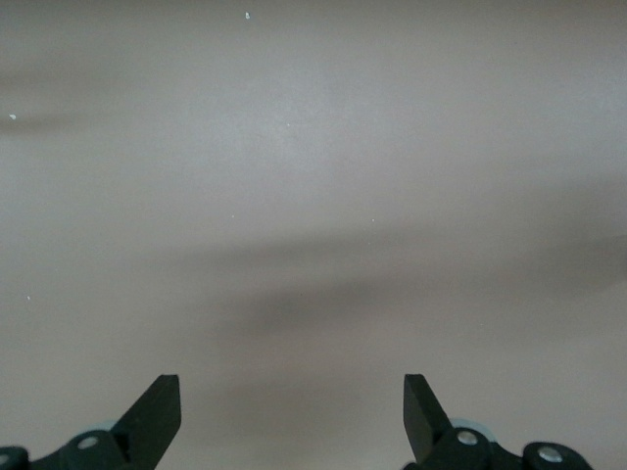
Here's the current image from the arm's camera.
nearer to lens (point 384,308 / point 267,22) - Point 267,22.
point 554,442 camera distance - 62 centimeters.
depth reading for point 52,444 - 57 centimeters.
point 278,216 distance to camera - 53 centimeters.
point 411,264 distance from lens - 55 centimeters.
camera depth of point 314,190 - 52 centimeters.
